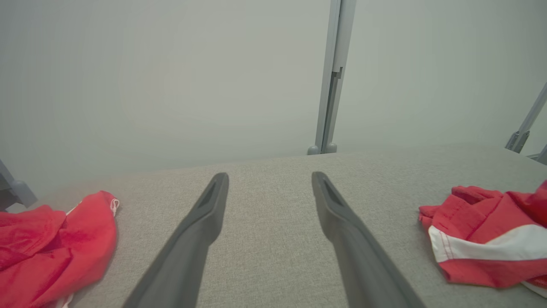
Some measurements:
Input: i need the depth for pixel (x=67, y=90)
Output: It's 52.2 centimeters away.
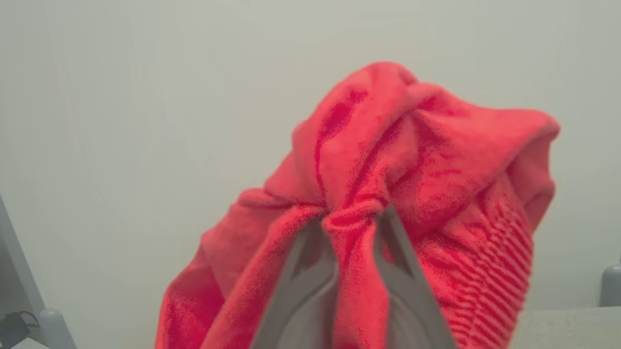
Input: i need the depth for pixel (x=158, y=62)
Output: It's 65.5 centimeters away.
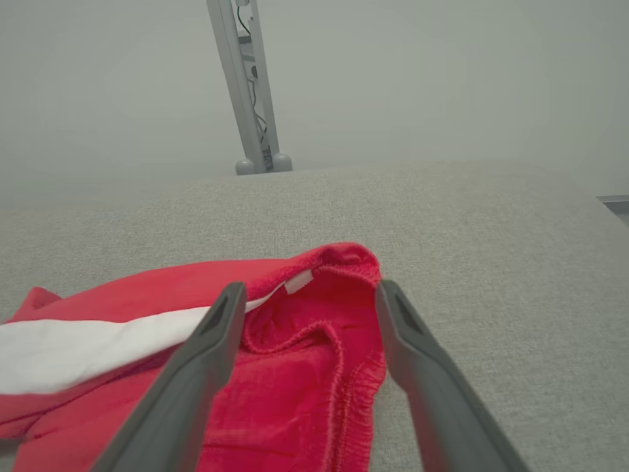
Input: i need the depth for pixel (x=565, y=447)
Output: It's 15.3 centimeters away.
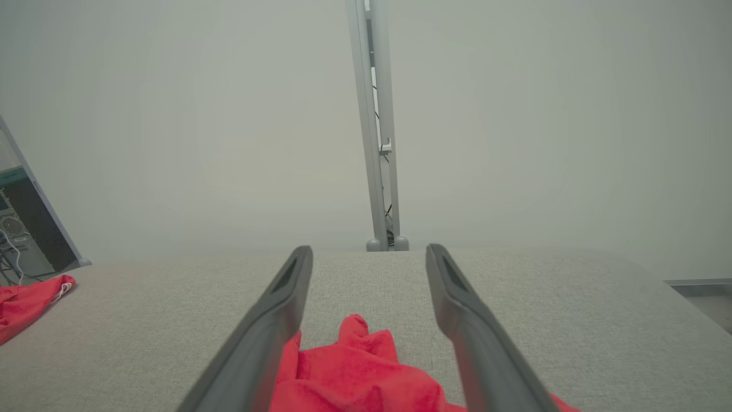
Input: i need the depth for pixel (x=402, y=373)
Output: It's 19.3 centimeters away.
